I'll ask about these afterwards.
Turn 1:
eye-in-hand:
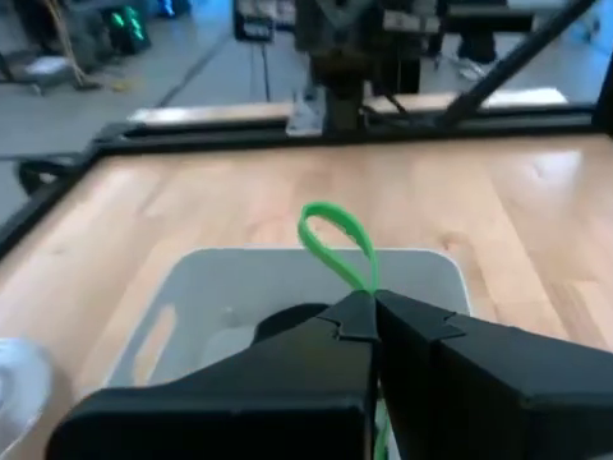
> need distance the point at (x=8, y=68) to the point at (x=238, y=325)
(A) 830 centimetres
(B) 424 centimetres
B
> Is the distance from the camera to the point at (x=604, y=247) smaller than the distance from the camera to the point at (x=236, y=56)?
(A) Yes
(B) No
A
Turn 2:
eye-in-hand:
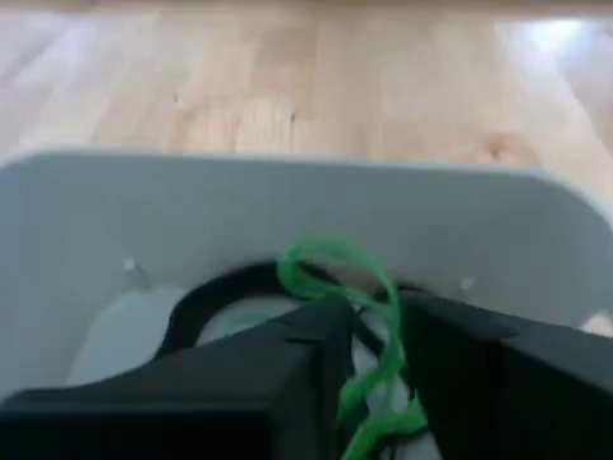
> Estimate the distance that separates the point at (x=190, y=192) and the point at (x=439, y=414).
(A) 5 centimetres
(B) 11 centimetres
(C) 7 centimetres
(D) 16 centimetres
B
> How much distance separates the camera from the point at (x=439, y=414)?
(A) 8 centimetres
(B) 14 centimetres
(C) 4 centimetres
A
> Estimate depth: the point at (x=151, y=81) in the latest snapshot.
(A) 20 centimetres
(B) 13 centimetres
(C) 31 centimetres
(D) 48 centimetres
C
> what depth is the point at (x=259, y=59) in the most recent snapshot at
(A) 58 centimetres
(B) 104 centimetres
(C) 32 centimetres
C
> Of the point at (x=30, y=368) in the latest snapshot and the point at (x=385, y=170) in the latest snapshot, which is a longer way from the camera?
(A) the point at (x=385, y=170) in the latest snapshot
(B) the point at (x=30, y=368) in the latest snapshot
B
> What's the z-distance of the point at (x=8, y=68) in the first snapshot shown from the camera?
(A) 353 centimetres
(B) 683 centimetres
A
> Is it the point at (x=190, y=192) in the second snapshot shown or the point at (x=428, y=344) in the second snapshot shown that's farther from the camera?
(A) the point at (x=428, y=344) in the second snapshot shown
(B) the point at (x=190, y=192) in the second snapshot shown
B
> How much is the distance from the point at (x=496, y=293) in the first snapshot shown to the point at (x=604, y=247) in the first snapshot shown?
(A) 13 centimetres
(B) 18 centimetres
A
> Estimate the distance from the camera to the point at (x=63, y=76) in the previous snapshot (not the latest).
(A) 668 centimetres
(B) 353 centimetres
B
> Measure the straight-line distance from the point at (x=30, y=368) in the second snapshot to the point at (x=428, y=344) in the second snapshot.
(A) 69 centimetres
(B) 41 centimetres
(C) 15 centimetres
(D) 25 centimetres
C
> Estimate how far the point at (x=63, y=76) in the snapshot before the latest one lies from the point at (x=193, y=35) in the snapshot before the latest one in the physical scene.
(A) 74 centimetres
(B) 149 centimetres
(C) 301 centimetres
B
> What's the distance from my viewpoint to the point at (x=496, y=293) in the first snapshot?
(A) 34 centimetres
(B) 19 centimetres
A
